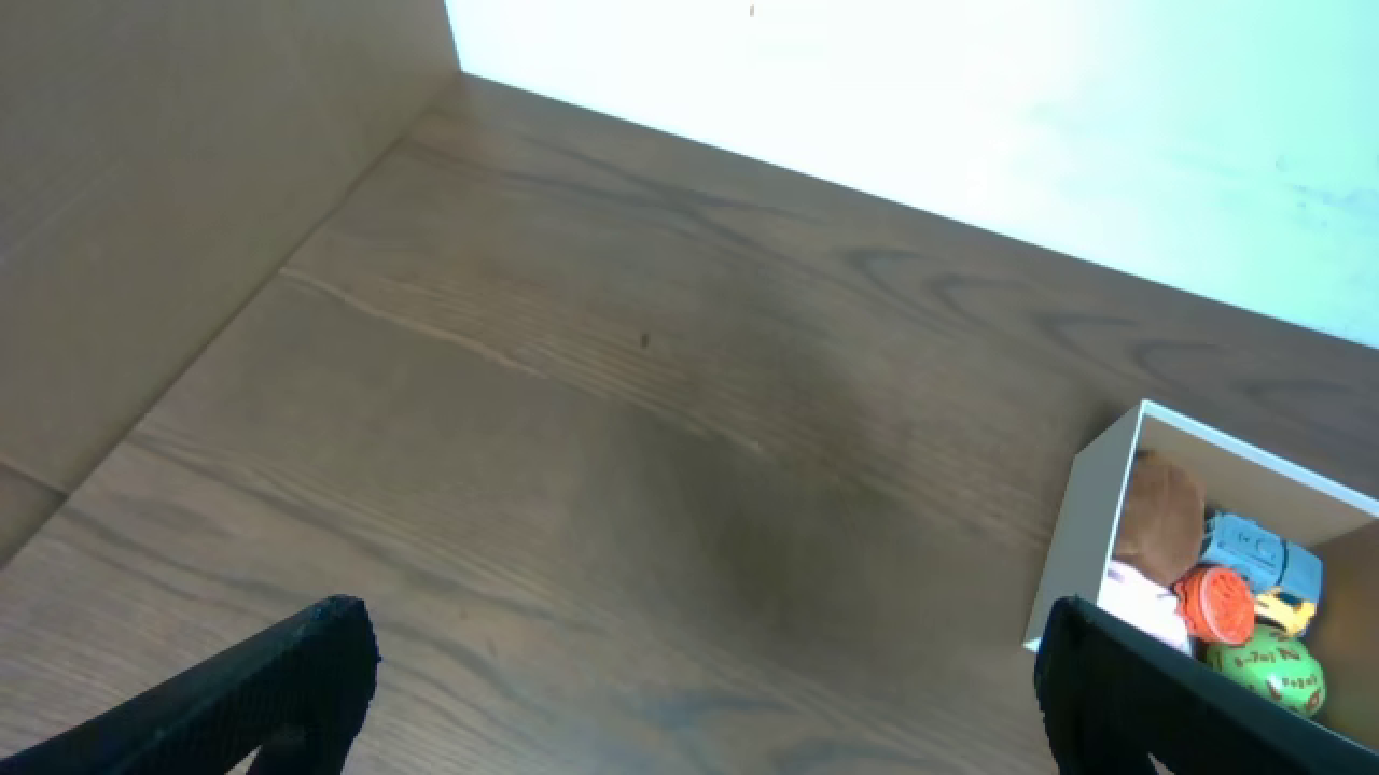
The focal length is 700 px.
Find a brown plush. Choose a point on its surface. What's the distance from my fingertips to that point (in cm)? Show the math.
Where the fingertips would meet: pixel (685, 635), depth ≈ 9.5 cm
Brown plush: pixel (1166, 498), depth ≈ 50.3 cm
Forward = object depth − fingertip depth = 50.3 − 9.5 = 40.8 cm
Right of the fingertips ≈ 34.5 cm
Down from the fingertips ≈ 4.7 cm
Distance = √(forward² + right² + down²) = √(40.8² + 34.5² + 4.7²) = 53.6 cm
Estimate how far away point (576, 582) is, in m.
0.538
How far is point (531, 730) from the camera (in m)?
0.484
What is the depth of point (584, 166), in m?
0.770
